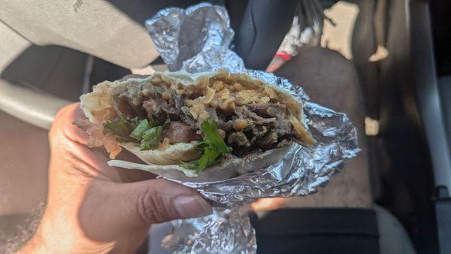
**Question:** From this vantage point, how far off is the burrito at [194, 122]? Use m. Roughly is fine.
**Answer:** 0.28 m

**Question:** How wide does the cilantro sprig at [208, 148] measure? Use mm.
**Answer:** 15 mm

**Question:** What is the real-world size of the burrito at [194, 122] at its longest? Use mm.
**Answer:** 115 mm

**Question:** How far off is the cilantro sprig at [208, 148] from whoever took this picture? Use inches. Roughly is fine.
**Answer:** 10 in

